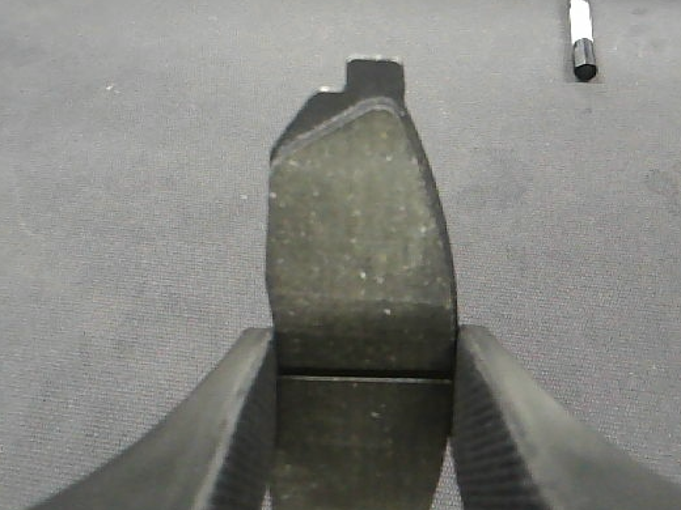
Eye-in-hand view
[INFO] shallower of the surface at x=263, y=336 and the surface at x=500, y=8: the surface at x=263, y=336
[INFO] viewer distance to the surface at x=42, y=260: 417 millimetres
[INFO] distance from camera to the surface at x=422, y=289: 117 millimetres
